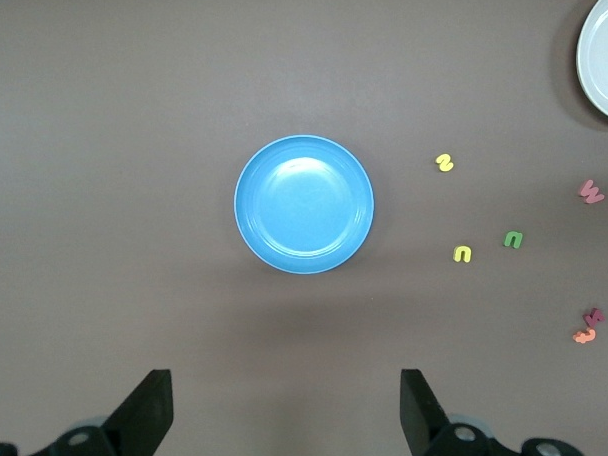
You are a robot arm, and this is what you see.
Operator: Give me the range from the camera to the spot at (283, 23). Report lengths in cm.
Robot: I'd estimate 53.6 cm.
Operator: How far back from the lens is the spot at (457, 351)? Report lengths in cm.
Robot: 59.8 cm or so.
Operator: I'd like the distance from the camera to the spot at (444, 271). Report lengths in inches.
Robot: About 22.8 in.
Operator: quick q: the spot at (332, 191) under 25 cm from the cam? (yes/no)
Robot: No
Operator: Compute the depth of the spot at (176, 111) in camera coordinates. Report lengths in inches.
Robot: Depth: 22.0 in.
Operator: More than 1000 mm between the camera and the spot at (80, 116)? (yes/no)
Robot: No
